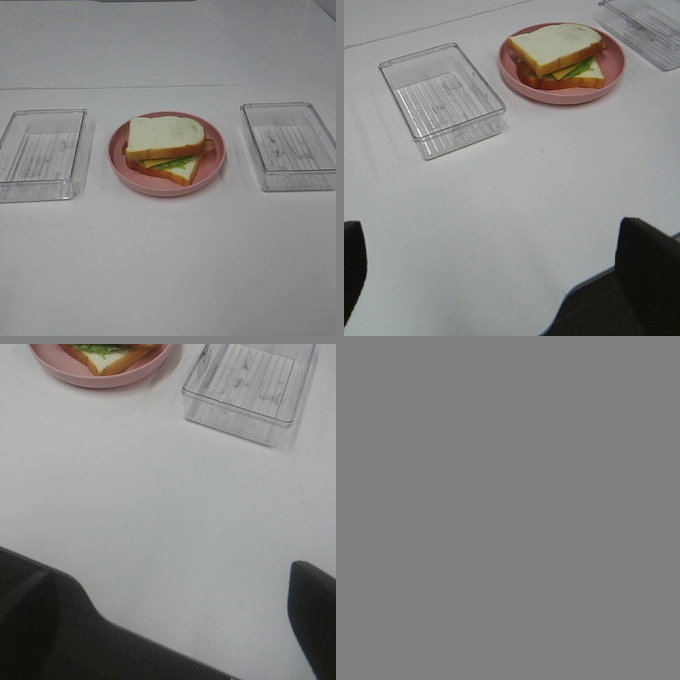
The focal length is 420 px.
Input: How far is the skewed top slice located at (555,47) from where the picture was taken?
Output: 0.575 m
Input: How do the surface at (652,177) and the surface at (385,290) compare, which is closer to the camera?
Output: the surface at (385,290)
Input: Which one's nearer, the surface at (537,41) or the surface at (630,173)?
Output: the surface at (630,173)
Input: Estimate how far from the lens the surface at (409,79) is.
Output: 0.593 m
Input: Does the camera see the surface at (526,47) at a greater distance than the surface at (365,19)? (Y/N)
Output: N
Input: What's the 3D distance the skewed top slice located at (555,47) to the surface at (365,19)?
Output: 0.345 m
Input: Tell me the distance between the surface at (385,290) and the surface at (409,79).
Output: 0.323 m
